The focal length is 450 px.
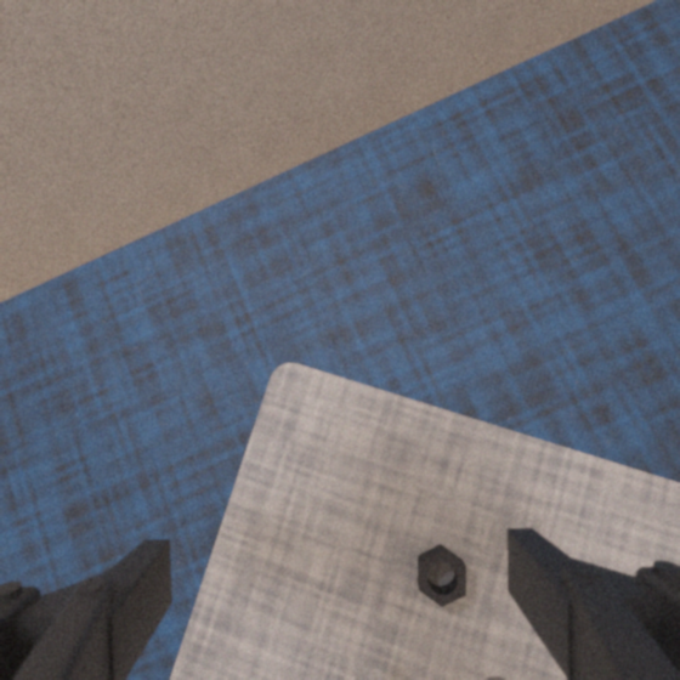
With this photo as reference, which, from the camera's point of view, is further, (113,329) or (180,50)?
(180,50)

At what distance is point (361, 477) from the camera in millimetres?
206

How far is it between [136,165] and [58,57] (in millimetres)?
180

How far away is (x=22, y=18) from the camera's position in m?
0.395

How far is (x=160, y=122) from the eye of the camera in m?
0.563

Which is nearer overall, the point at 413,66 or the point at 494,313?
the point at 494,313

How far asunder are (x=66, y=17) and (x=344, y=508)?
492 mm

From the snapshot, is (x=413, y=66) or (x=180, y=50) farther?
(x=413, y=66)

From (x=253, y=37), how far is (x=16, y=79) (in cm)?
24.5

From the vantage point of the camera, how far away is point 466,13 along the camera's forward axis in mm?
604

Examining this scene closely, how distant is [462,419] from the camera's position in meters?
0.206

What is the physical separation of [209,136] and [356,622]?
0.615m

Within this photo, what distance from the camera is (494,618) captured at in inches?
7.55

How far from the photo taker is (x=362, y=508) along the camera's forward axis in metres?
0.204

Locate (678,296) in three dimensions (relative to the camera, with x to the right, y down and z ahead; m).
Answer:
(0.154, -0.020, 0.205)

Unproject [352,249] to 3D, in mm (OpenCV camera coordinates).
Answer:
(6, -45, 224)

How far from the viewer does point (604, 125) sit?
22.1 centimetres
